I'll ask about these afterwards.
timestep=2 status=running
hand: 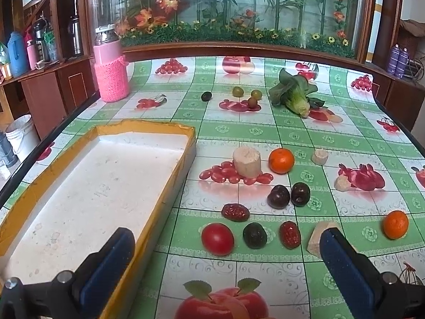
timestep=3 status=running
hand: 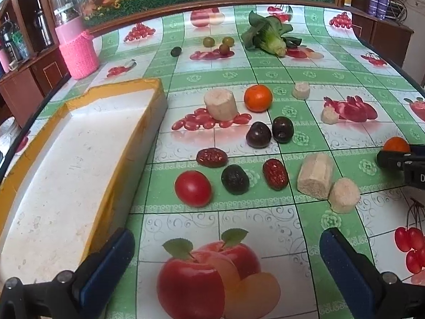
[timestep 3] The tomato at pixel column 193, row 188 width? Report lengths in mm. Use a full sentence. A gripper closing on the tomato at pixel column 193, row 188 needs an opening of about 34 mm.
